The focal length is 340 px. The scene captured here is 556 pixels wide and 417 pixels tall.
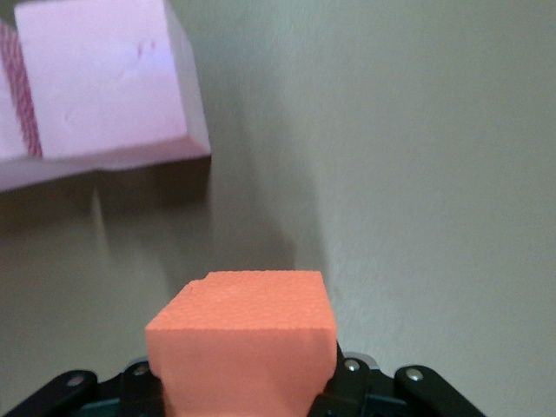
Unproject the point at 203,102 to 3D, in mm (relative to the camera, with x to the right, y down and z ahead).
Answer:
(-44, -62, 195)

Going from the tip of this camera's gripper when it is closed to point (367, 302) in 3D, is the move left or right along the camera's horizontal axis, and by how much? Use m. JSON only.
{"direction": "right", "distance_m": 0.063}

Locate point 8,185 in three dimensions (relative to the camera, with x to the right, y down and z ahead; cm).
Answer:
(-14.9, -1.3, 18.3)

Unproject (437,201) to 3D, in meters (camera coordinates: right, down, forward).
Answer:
(0.094, -0.005, 0.199)

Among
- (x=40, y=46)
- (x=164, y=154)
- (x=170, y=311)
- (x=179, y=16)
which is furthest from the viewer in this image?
(x=179, y=16)

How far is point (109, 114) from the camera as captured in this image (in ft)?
0.439

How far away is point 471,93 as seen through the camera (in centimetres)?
19.8

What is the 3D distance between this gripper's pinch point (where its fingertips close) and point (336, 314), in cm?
5.7

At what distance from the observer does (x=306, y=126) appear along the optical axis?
19.6 centimetres

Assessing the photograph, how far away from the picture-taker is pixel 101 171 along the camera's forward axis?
0.194 metres

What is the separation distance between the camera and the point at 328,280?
19.9 cm

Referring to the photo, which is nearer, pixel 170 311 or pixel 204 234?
pixel 170 311

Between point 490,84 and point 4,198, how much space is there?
0.293 m

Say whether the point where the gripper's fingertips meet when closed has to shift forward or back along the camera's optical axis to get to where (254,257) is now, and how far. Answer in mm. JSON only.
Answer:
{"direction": "forward", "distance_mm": 34}

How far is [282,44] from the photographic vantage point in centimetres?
19.5

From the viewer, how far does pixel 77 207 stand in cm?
19.4

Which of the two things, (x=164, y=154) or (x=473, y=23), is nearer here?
(x=164, y=154)

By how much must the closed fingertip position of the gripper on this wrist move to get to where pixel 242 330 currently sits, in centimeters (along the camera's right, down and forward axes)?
(0.0, -2.5, -6.7)

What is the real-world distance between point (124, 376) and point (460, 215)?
0.189m

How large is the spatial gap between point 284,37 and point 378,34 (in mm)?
55

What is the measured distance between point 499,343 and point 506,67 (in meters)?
0.166

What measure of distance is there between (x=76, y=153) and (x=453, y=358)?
9.00 inches

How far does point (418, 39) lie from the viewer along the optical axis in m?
0.196

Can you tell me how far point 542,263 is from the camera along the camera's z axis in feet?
0.661

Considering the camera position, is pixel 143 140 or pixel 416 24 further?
pixel 416 24

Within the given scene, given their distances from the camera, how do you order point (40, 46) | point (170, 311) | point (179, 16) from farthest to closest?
point (179, 16), point (40, 46), point (170, 311)

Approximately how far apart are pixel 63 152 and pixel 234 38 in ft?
0.376
